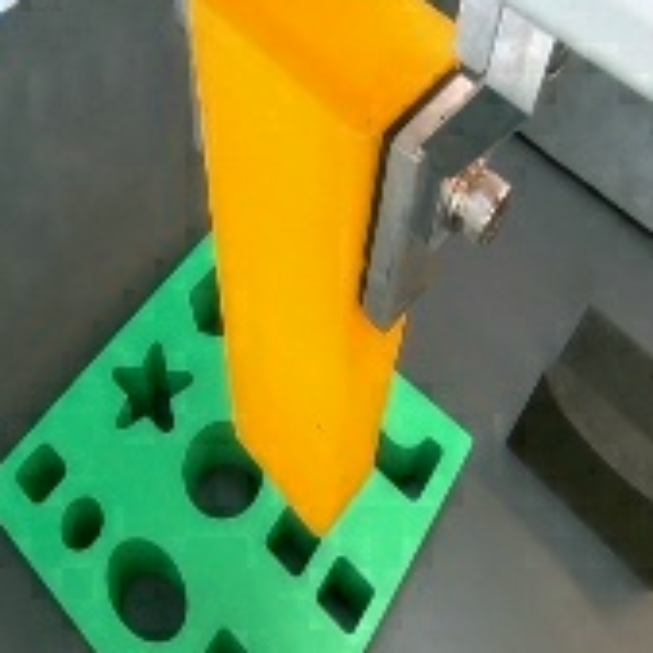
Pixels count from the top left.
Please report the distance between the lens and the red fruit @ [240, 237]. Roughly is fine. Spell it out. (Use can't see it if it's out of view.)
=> can't see it
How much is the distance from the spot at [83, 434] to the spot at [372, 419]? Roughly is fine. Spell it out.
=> Twenty-five centimetres.
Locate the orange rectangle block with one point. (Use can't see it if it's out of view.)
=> [307, 214]
